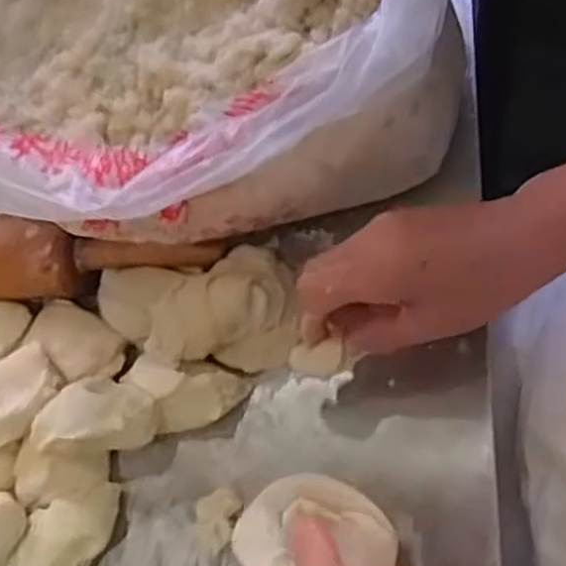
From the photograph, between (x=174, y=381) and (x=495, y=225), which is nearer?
(x=495, y=225)

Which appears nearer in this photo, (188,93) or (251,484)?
(188,93)

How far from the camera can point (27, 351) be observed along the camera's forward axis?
479 millimetres

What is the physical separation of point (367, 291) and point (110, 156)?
14.2 cm

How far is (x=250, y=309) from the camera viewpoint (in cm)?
47.3

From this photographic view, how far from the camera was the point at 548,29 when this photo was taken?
37.89 inches

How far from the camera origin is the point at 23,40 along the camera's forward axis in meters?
0.496

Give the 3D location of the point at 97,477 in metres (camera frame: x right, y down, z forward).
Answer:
(-0.100, 0.108, 0.467)

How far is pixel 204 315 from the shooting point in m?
0.457

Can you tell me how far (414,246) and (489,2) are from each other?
0.742 meters

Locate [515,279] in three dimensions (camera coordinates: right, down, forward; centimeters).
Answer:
(12.0, -0.2, 37.9)

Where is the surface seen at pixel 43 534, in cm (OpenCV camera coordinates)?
(-12.2, 13.2, 44.6)

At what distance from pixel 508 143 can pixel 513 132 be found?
1.9 centimetres

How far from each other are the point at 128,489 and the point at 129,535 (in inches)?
1.02

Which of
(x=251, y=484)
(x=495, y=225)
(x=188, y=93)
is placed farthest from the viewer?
(x=251, y=484)

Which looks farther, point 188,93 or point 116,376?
point 116,376

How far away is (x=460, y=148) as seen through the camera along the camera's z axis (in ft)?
1.690

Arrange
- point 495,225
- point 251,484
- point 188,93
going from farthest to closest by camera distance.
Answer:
point 251,484, point 188,93, point 495,225

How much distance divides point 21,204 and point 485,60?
819 mm

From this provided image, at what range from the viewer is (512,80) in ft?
3.407

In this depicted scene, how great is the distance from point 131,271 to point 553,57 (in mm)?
738

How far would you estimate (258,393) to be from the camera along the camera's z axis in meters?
0.486

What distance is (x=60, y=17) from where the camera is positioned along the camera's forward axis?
19.20 inches
